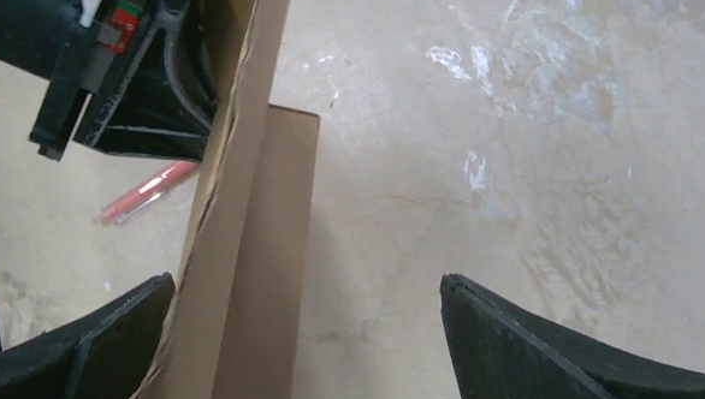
### Find the distance between point (473, 343) and the camera.
(a) 25.1 centimeters
(b) 12.3 centimeters
b

### How far away from the viewer does point (586, 106) sit?
(a) 10.2 centimeters
(b) 31.8 centimeters
(c) 18.0 centimeters
(d) 56.4 centimeters
b

### Looking from the camera, how much further away is point (682, 224) than point (27, 16)?
(a) 11.7 centimeters
(b) 21.0 centimeters
a

### Estimate how far from the lens point (452, 321) is.
(a) 8.3 centimeters
(b) 14.1 centimeters
b

### How far does the camera sit from point (497, 159)?
(a) 15.2 centimeters
(b) 32.3 centimeters
b

### What distance separates point (659, 307) from the camera?
(a) 58.9 centimeters
(b) 14.6 centimeters
(c) 29.3 centimeters
c

### I want to know how far point (497, 159) is from point (473, 343).
(a) 21.6 centimeters
(b) 9.8 centimeters
a

